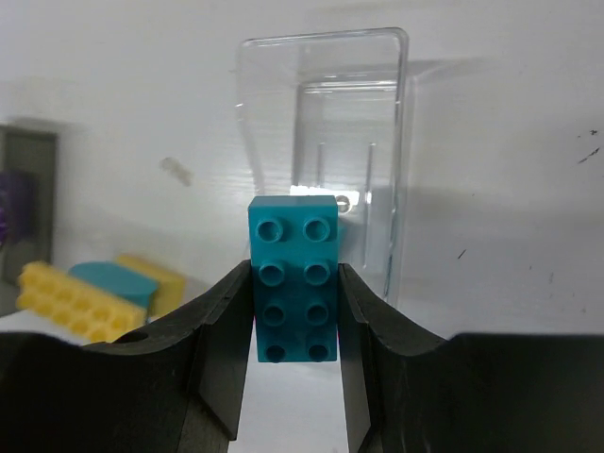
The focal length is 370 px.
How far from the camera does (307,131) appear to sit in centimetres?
23.7

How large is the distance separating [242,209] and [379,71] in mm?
126

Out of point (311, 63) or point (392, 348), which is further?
point (311, 63)

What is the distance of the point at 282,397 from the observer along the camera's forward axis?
0.858 ft

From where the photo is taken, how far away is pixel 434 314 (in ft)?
0.723

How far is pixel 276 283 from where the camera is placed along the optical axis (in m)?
0.134

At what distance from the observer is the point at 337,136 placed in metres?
0.230

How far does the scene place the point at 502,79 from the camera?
197 millimetres

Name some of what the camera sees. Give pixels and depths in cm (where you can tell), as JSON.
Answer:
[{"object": "teal brick", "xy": [292, 284], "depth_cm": 13.7}, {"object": "clear bin", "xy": [326, 113]}]

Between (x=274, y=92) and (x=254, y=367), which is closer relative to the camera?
(x=274, y=92)

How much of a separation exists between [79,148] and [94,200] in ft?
0.148

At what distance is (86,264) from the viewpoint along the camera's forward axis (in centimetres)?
26.7

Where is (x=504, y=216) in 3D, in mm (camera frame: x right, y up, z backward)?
(107, 4, -203)

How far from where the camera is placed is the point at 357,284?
11.8 cm

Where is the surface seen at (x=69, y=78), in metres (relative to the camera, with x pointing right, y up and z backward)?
(-0.199, 0.120, -0.302)

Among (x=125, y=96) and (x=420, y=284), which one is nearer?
(x=420, y=284)

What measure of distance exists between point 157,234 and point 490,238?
0.233 meters

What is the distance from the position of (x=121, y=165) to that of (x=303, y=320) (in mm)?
227
